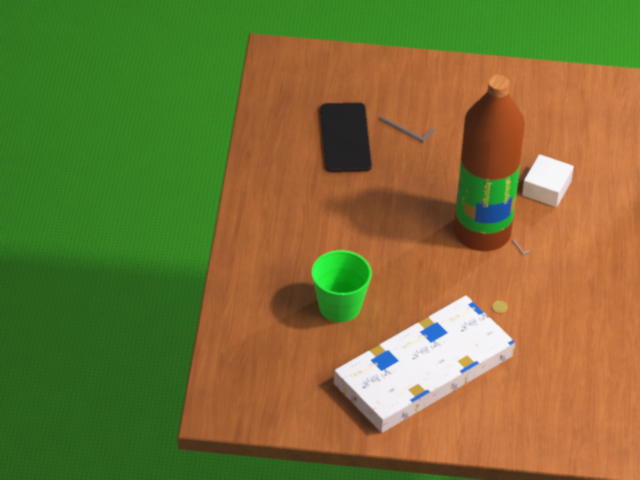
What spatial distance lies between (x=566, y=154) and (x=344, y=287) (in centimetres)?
46.0

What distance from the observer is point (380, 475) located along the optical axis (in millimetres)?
4773

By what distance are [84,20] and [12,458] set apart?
3.929 feet

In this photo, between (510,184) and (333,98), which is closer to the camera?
(510,184)

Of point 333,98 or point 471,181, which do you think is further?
point 333,98

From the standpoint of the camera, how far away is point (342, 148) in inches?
158.85

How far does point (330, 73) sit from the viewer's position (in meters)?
4.161

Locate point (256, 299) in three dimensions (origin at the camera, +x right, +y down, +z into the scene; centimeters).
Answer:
(-9.4, 8.8, 382.8)

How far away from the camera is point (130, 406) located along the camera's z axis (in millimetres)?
4867

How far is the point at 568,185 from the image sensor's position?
13.127ft

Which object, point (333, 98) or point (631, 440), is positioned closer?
point (631, 440)

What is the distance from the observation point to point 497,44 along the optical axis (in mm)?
5575

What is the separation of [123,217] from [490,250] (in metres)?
1.446

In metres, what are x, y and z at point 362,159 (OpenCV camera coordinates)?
(0.066, -0.125, 4.020)

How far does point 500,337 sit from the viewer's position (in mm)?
3750

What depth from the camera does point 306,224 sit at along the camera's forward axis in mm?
3934

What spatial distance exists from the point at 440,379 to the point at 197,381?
0.349 metres
